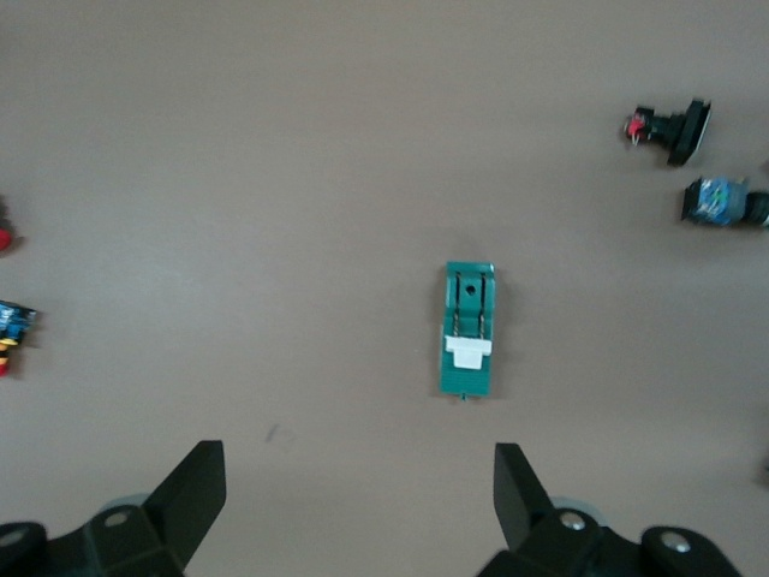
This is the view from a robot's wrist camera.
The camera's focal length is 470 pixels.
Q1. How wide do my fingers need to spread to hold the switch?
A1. 0.044 metres

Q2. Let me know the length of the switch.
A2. 0.121 metres

